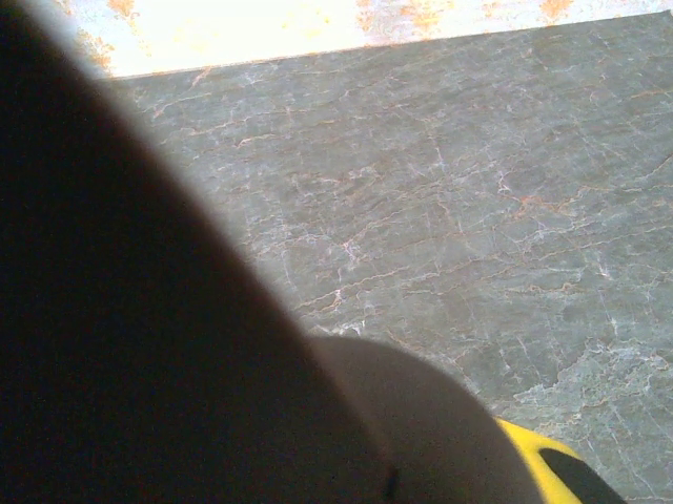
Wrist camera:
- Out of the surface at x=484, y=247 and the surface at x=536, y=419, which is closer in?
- the surface at x=536, y=419
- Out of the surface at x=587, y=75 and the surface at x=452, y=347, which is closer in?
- the surface at x=452, y=347
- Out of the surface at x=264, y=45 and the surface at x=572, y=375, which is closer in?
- the surface at x=572, y=375
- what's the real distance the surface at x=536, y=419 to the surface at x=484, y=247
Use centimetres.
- around 12.8 cm
